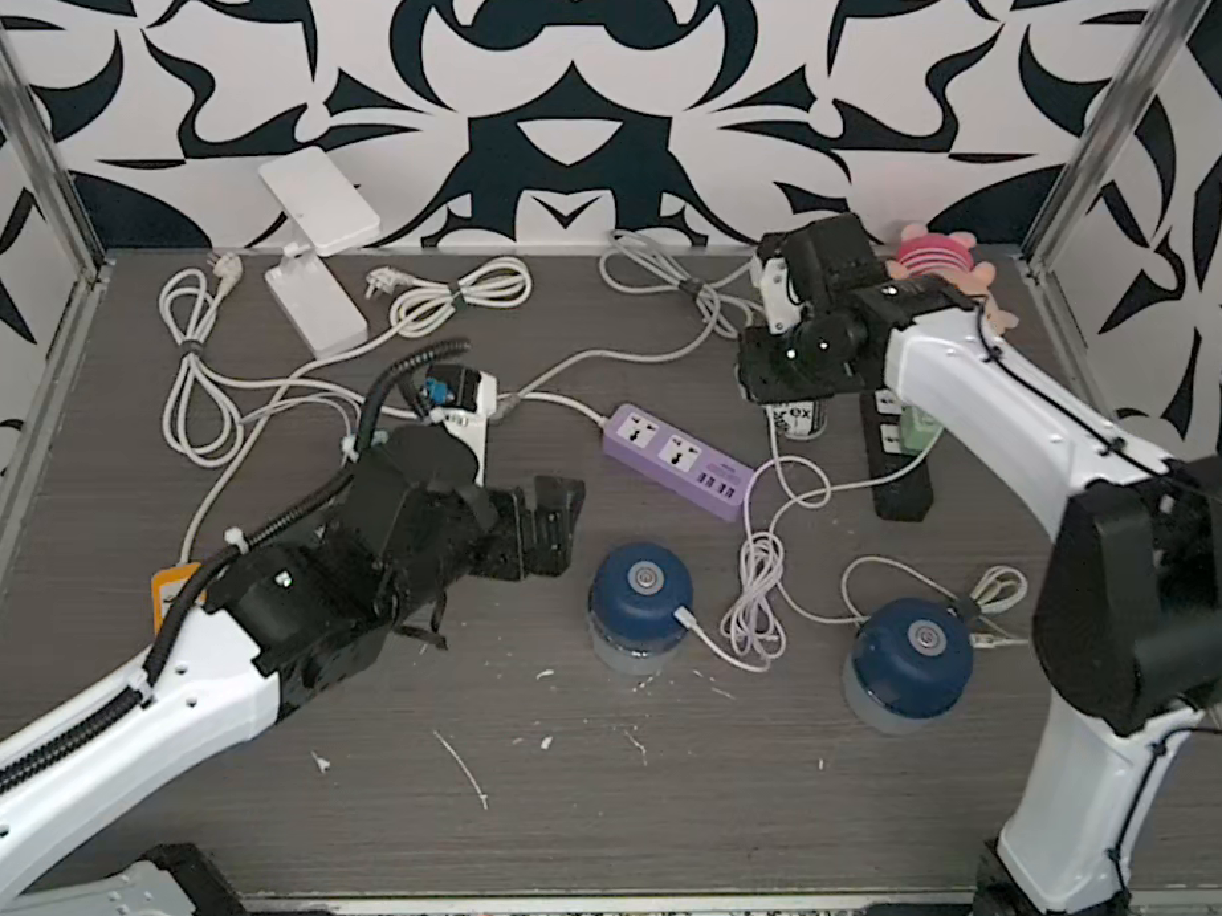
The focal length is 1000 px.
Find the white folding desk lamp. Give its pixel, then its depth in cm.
(326, 216), 91.3 cm
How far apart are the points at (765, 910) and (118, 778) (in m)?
0.553
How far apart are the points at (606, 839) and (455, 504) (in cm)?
40.7
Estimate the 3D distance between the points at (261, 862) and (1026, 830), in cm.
56.5
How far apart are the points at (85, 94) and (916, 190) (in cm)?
95.1
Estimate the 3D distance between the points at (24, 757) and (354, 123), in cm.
79.3
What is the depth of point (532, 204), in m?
1.213
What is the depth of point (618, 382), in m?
1.105
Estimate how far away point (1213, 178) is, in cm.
97.2
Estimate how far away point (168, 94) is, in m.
1.085
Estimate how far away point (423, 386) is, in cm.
65.8
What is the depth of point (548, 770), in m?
0.851
